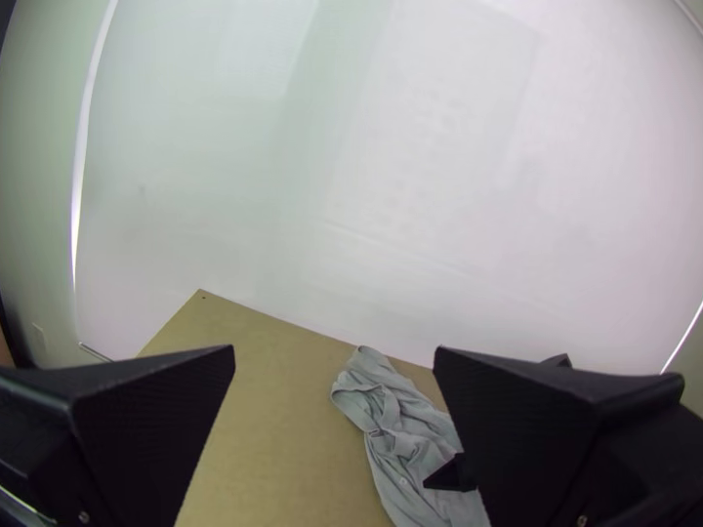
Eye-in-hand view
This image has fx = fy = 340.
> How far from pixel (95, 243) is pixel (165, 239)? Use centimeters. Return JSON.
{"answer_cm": 22.8}
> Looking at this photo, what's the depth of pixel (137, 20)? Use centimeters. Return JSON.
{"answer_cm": 45.7}
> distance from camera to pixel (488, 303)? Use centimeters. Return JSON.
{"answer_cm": 67.1}
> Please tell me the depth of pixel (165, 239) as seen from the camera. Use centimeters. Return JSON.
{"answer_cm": 63.8}
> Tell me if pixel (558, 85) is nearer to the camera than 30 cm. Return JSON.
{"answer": false}
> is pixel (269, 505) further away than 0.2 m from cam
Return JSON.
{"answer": true}
